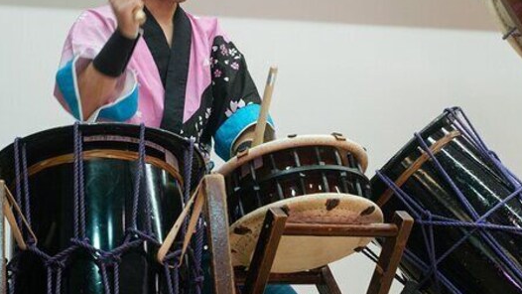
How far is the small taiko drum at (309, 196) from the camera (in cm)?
186.5
